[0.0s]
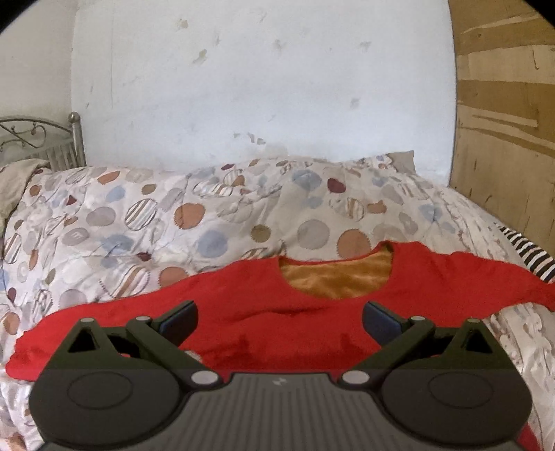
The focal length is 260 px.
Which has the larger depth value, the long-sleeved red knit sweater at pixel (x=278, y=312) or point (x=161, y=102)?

That's point (x=161, y=102).

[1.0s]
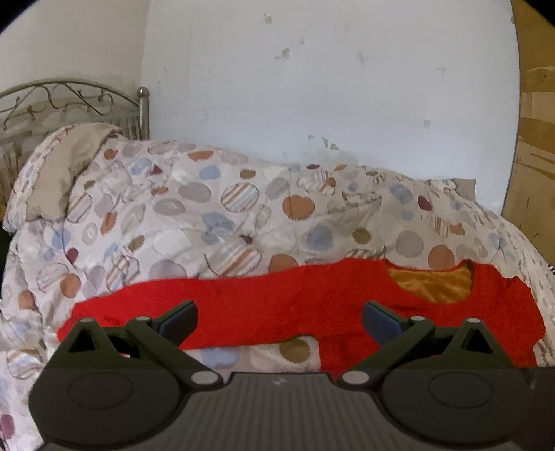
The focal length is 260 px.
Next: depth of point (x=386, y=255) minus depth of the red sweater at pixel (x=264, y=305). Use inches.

By about 4.3 inches.

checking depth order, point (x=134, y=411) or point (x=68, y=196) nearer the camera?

Should be point (x=134, y=411).

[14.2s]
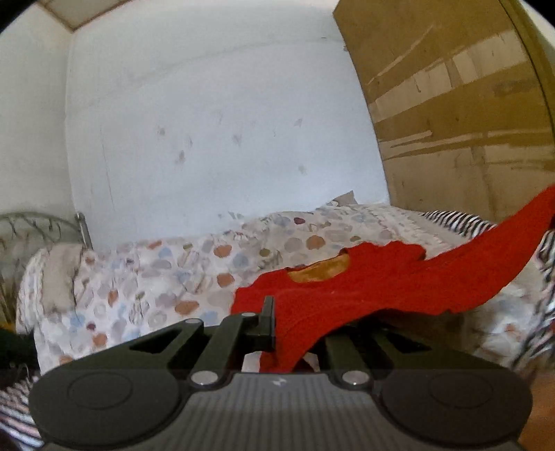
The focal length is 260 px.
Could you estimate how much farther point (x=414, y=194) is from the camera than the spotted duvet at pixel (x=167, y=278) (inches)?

Roughly 29.6 inches farther from the camera.

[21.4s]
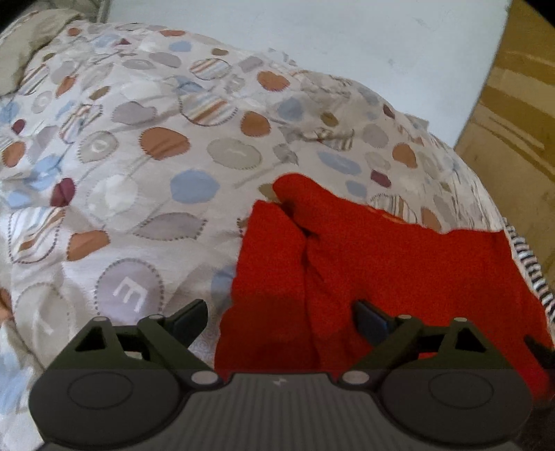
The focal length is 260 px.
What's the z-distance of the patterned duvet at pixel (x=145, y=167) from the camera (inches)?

9.6 inches, roughly.

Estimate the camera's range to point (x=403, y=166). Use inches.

Approximately 17.0 inches.

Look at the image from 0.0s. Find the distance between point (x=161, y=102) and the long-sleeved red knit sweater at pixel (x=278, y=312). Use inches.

My estimate is 53.7 inches.

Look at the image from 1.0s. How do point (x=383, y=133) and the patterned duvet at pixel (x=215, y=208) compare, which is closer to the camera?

The patterned duvet at pixel (x=215, y=208) is closer.

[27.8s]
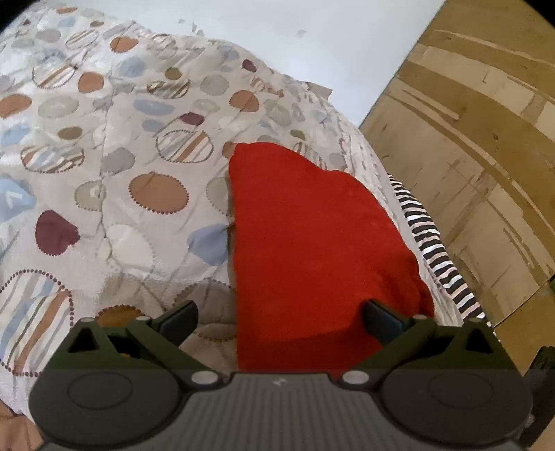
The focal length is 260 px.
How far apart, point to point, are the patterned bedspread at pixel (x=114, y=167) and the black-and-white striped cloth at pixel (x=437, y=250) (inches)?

Around 27.6 inches, point to point.

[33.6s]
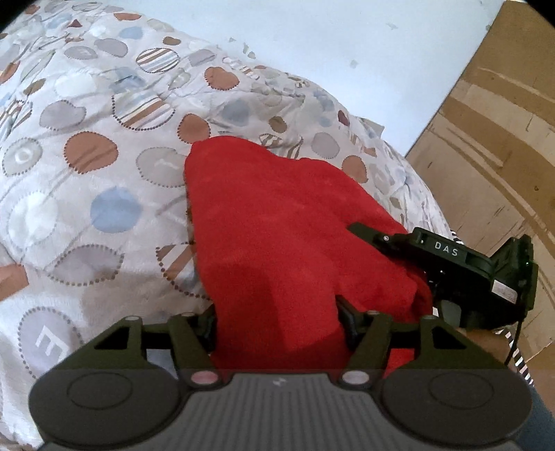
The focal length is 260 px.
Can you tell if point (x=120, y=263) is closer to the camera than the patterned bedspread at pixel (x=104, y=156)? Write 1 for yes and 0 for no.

1

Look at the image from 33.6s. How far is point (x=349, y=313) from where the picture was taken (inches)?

Approximately 4.7 inches.

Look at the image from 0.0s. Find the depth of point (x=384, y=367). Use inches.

2.5 inches or so.

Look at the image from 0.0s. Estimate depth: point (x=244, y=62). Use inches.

Around 41.8 inches.

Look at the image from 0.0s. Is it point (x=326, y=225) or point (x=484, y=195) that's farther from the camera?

That's point (x=484, y=195).

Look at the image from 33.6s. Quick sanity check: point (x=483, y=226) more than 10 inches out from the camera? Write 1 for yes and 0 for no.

1

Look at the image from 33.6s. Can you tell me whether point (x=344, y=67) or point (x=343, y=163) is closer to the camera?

Looks like point (x=343, y=163).

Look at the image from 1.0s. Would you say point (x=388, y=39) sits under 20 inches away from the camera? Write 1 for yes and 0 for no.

0

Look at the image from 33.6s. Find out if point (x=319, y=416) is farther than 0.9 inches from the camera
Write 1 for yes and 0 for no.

1

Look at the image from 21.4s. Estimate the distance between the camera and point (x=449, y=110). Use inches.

Point (x=449, y=110) sits about 44.7 inches away.

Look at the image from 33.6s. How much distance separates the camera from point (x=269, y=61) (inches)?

41.7 inches from the camera.

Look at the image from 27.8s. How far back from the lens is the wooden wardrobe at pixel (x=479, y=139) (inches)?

It's about 28.3 inches away.

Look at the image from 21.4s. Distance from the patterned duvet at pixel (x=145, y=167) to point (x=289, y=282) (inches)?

About 7.9 inches.

